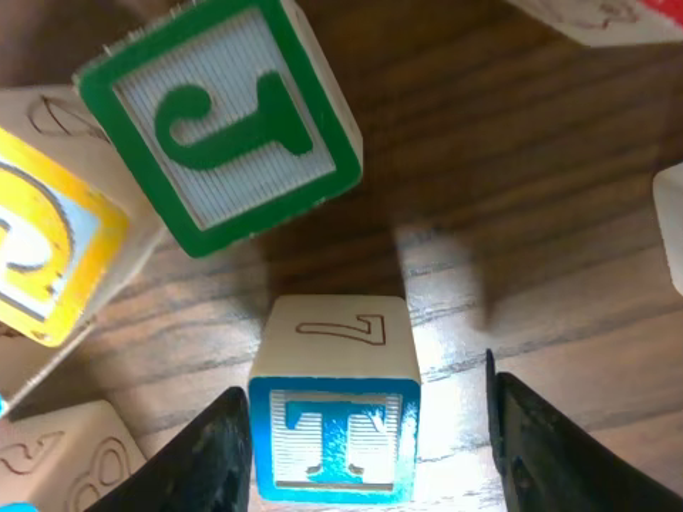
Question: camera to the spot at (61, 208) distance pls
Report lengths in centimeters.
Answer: The spot at (61, 208) sits about 6.9cm away.

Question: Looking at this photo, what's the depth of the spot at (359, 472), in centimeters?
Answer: 8.6cm, roughly.

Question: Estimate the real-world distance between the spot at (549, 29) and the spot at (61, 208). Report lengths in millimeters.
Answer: Around 89mm.

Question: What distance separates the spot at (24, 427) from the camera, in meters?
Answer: Estimated at 0.121m.

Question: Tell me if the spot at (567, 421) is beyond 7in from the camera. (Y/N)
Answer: N

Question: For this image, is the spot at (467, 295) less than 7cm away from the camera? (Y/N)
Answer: N

